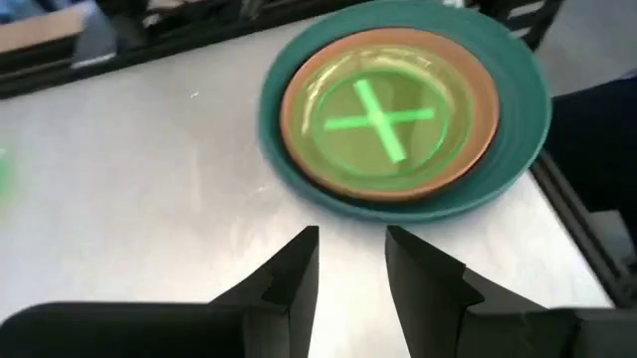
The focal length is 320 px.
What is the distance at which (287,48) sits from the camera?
0.32 meters

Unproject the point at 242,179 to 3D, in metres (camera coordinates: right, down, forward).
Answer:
(-0.076, -0.003, 0.311)

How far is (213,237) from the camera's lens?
0.29 metres

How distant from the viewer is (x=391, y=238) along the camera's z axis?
97 millimetres

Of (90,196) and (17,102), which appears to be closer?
(90,196)

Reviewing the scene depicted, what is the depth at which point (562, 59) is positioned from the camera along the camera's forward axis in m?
1.33

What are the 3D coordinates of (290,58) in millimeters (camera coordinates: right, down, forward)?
(-31, -124, 320)

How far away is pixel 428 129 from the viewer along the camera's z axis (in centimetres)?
26.9

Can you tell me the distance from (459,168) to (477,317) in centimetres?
20.9

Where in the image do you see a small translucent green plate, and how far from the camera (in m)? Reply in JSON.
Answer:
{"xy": [378, 118], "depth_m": 0.283}

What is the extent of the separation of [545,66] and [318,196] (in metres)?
1.50

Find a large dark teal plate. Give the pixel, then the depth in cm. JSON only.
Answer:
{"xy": [520, 119], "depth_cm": 25.9}

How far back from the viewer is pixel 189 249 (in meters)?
0.29

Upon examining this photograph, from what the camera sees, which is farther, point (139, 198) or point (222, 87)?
point (222, 87)

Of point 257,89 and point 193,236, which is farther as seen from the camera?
point 257,89

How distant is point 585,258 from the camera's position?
0.24 meters

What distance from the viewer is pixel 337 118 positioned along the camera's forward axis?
0.955ft

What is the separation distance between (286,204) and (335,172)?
0.06m

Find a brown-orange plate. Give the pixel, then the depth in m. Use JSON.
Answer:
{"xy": [477, 80], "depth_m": 0.277}

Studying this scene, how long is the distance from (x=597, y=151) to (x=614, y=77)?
1.10 metres
